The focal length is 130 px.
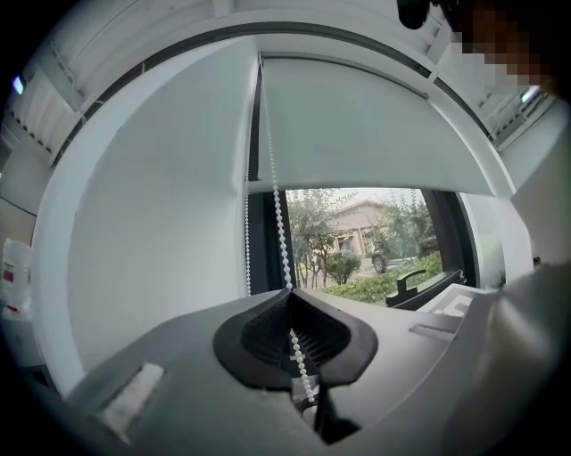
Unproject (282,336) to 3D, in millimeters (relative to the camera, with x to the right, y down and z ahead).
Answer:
(-3, 84, 86)

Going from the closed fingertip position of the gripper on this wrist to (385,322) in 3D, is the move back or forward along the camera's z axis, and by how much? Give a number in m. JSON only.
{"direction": "back", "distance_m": 0.062}

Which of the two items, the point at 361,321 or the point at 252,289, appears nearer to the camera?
the point at 361,321

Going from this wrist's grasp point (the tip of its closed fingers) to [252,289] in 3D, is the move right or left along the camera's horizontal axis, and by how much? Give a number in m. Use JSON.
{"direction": "left", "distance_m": 0.068}

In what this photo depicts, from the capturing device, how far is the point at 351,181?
0.251m

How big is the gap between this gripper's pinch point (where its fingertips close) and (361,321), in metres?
0.063

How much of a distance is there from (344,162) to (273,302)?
0.292 m

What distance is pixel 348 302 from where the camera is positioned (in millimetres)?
78

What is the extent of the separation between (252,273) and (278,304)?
0.492 ft

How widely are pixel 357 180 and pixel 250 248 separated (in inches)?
9.90

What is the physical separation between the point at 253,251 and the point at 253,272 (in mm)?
36

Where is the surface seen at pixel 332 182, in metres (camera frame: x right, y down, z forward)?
(0.089, -0.086, 0.248)

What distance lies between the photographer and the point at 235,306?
0.075 m

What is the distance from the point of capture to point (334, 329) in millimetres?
61

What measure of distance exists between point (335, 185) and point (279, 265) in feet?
0.632

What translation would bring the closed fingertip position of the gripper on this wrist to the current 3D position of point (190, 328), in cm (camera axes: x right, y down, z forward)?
(-5.5, -0.3, -6.2)

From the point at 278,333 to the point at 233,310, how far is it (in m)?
0.040

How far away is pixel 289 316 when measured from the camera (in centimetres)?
9.5

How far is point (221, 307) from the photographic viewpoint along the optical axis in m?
0.072

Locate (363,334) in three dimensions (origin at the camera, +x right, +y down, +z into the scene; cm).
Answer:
(3.4, 4.8, 4.5)

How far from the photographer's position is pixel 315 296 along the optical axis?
0.296ft

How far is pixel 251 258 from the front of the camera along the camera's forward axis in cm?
23.1

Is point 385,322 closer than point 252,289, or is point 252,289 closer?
point 385,322

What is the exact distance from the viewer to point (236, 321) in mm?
60
